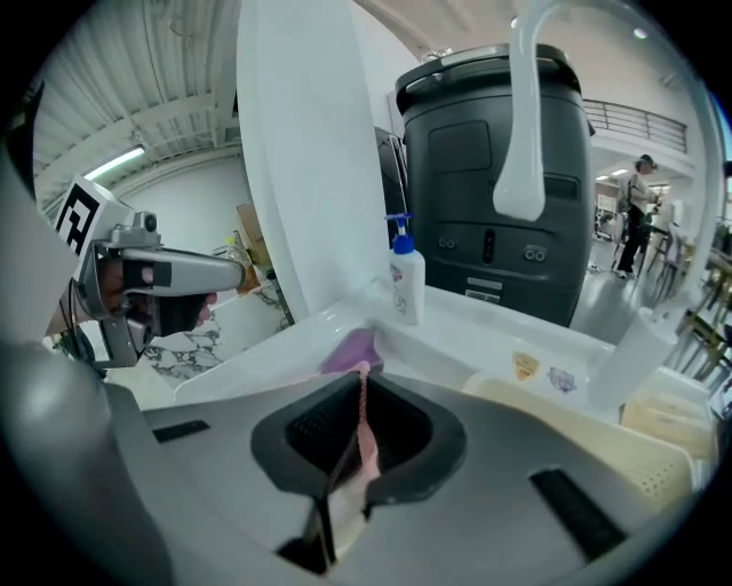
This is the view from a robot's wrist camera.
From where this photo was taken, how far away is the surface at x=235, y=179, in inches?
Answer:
77 in.
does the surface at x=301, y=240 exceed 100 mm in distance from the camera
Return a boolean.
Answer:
True
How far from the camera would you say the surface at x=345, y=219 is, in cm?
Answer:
32 cm.
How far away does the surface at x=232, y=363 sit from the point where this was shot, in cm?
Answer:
22 cm.
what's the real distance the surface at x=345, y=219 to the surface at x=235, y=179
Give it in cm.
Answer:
297 cm.
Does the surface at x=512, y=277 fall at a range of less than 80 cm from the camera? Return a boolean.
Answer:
True
